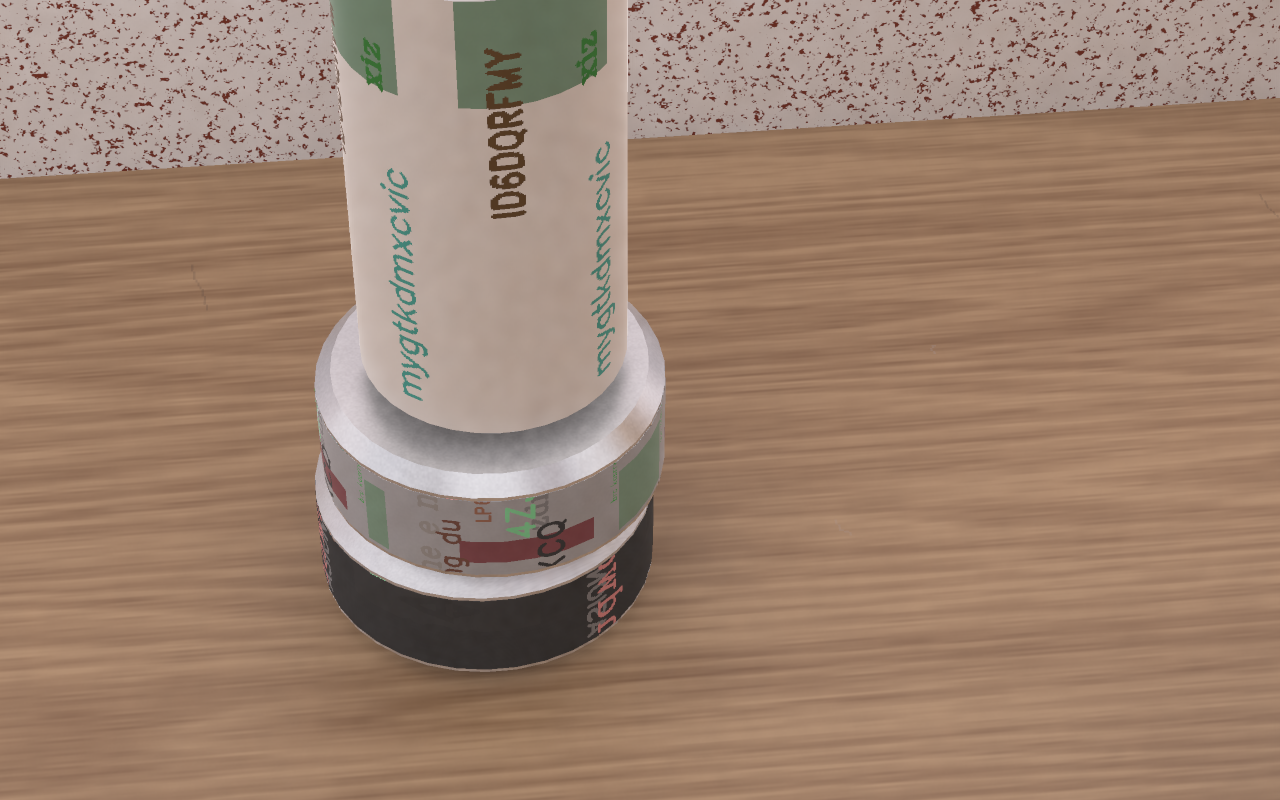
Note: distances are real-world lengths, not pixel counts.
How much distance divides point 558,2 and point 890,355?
0.237 metres

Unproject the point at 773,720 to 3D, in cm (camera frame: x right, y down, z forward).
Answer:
(3.3, 7.9, 68.4)

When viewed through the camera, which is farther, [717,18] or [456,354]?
[717,18]

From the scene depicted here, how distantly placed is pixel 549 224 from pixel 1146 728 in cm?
20.1

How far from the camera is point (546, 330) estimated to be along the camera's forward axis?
62.9 cm

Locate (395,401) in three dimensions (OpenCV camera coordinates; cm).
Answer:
(-5.7, 0.0, 65.3)

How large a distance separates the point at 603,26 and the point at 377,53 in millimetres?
48

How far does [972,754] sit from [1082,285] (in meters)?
0.178

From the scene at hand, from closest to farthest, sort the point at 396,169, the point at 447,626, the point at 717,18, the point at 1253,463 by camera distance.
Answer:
the point at 396,169, the point at 447,626, the point at 1253,463, the point at 717,18

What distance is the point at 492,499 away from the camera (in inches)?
25.46

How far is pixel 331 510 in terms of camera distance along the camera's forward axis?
689 mm

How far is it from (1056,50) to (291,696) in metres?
0.317

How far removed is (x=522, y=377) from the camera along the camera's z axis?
0.637 meters

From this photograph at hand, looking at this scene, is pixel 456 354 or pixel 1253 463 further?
pixel 1253 463

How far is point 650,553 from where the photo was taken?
2.334 feet

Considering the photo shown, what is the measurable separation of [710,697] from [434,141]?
0.173m

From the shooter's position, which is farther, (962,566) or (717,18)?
(717,18)

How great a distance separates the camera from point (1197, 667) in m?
0.697

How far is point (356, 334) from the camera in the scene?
2.233 ft

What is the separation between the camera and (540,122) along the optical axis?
588mm

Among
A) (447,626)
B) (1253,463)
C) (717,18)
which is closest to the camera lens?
(447,626)

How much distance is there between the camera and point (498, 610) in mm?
674

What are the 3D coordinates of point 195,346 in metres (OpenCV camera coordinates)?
(-0.124, -0.015, 0.781)
